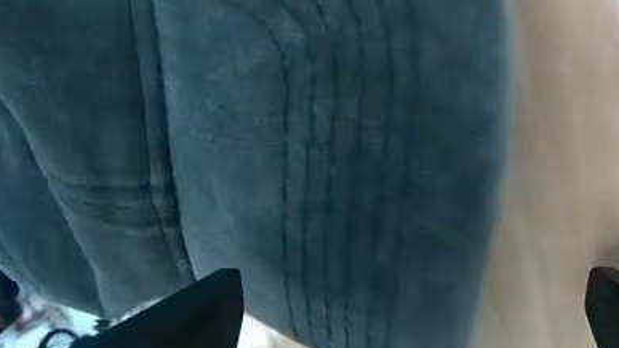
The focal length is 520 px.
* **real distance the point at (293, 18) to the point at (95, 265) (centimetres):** 11.4
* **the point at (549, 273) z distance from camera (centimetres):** 11.4
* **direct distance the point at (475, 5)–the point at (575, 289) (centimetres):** 6.7
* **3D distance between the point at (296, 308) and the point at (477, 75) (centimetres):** 7.5
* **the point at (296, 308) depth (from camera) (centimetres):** 13.3
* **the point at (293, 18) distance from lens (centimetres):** 10.4
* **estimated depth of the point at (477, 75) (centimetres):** 9.3
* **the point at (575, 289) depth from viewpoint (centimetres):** 11.0
